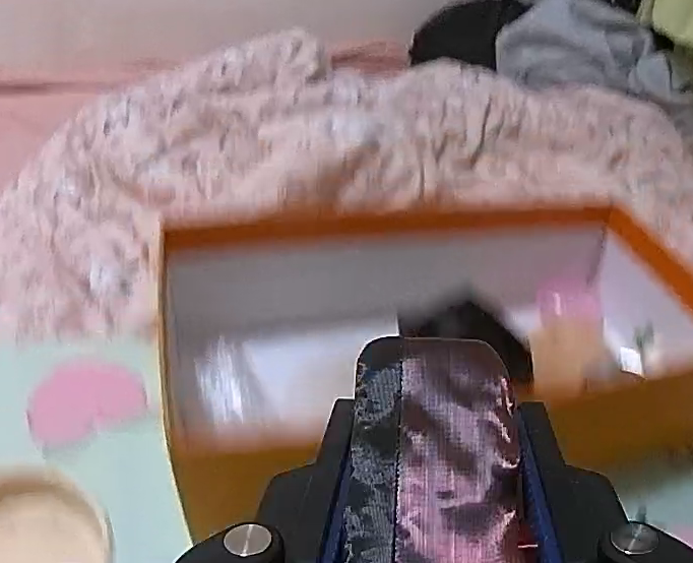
- please estimate depth for the surface at column 55, row 221
Use m.
= 0.724
- In the actual world, the surface at column 55, row 221 is how far from the orange box near column 621, row 405, in m?
= 0.704
- Straight-line distance, the surface at column 274, row 257 to the surface at column 203, row 514, in m?
= 0.132
- Which sits closer to the camera, the surface at column 289, row 498 or the orange box near column 621, row 405, in this frame?
= surface at column 289, row 498
- Tell me the distance between the surface at column 248, row 472 and the surface at column 582, row 557. Use m.
= 0.129
- what is distance of the surface at column 274, row 257 to the camera
Use m.
= 0.289
- Is the surface at column 248, row 472 nearer than 0.4m to the camera or not?
= Yes
- I want to know how far the surface at column 582, row 557 is from the camera. Use m.
= 0.071
